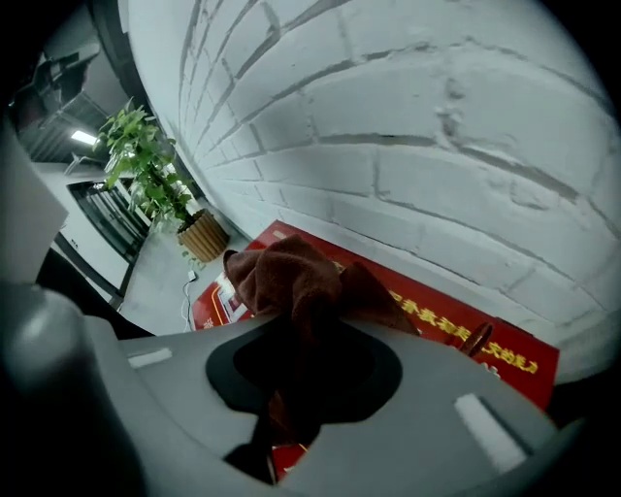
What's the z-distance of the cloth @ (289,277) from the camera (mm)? about 107 mm
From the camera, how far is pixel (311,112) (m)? about 0.115 m
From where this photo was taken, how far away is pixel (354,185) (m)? about 0.150 m
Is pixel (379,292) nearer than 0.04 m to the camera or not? no
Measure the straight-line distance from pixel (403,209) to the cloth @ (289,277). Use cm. about 12.2 cm
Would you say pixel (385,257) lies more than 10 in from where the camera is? no
